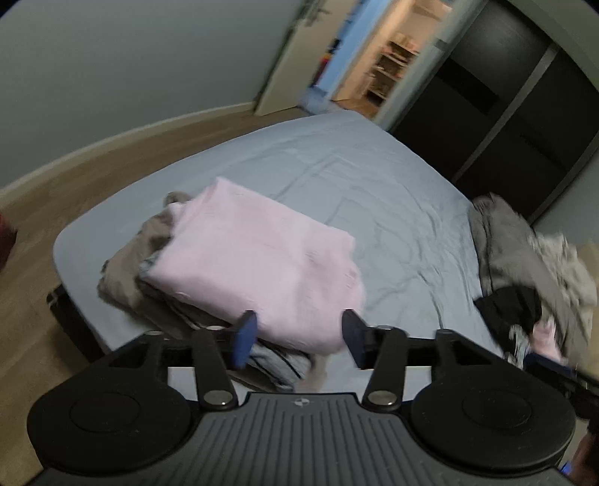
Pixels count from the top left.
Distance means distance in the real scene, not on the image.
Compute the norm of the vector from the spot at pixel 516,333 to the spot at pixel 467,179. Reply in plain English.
A string stretched from the spot at pixel 516,333 to the spot at pixel 467,179 would measure 81.2in.
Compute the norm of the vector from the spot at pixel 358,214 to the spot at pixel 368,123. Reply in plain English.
A string stretched from the spot at pixel 358,214 to the spot at pixel 368,123 would measure 40.7in.
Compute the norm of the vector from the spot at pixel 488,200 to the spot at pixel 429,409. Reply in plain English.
A string stretched from the spot at pixel 488,200 to the spot at pixel 429,409 would measure 67.6in.
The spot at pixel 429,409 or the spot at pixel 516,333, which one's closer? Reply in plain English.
Between the spot at pixel 429,409 and the spot at pixel 516,333, the nearer to the camera turns out to be the spot at pixel 429,409.
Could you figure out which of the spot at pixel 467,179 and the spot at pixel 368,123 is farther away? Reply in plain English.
In terms of distance to the camera, between the spot at pixel 467,179 and the spot at pixel 368,123 the larger belongs to the spot at pixel 467,179.
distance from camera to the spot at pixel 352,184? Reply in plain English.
Relative to the camera, the spot at pixel 352,184 sits at a depth of 32.6in.
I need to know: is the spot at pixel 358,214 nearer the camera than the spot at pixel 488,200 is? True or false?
True
